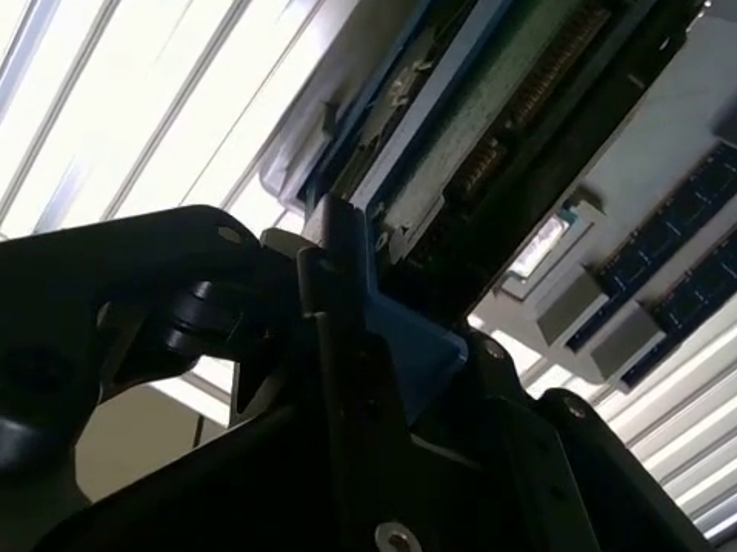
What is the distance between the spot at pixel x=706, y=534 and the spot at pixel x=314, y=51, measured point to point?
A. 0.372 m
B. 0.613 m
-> A
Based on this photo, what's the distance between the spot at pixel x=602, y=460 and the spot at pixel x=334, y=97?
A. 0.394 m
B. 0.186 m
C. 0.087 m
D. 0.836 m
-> B
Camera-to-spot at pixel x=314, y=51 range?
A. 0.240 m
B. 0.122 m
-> A
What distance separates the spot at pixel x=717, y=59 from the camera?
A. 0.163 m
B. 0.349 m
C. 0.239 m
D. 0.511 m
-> C
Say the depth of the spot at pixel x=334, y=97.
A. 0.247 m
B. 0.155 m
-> A
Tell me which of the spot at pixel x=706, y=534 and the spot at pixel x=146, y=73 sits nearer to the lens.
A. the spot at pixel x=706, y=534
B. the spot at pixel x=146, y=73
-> B
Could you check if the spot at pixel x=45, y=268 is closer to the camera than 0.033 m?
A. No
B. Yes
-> A
